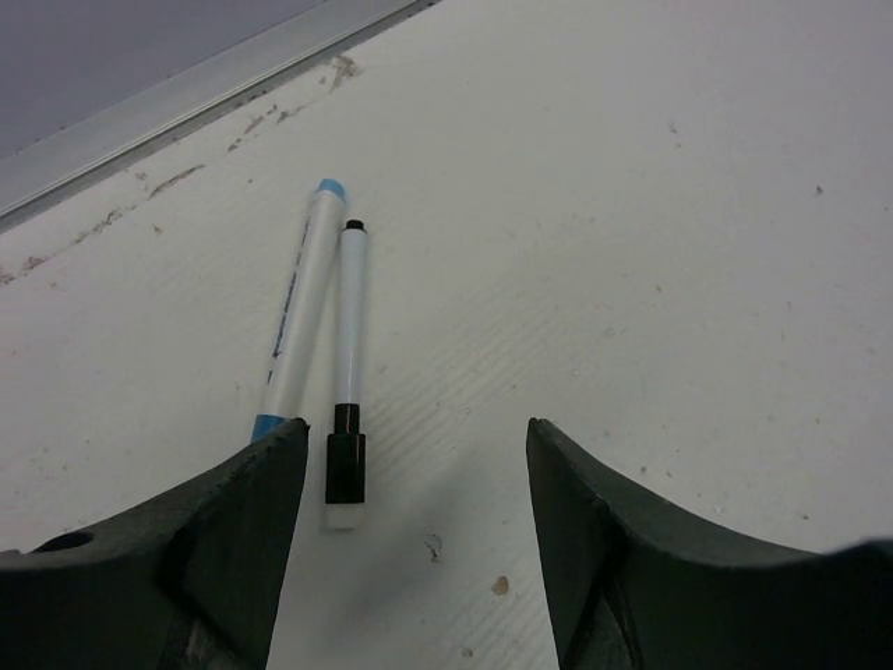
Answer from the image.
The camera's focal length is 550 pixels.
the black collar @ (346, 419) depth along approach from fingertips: 0.024 m
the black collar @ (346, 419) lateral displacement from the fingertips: left 0.029 m
